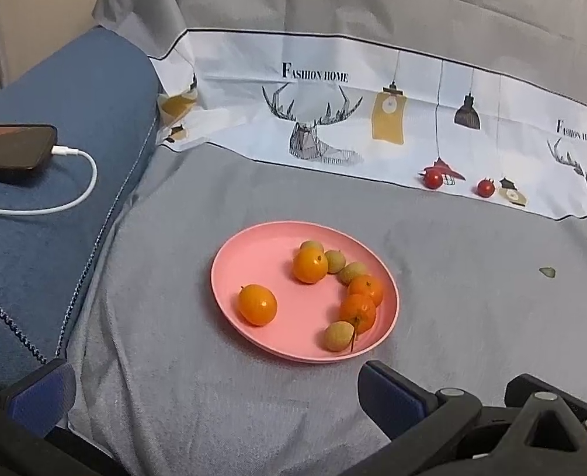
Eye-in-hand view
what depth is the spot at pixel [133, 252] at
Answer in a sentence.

From where the picture was taken, the spot at pixel [133, 252] is about 44.3cm away.

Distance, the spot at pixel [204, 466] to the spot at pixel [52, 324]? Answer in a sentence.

The spot at pixel [204, 466] and the spot at pixel [52, 324] are 16.9cm apart.

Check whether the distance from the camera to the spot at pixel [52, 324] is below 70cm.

yes

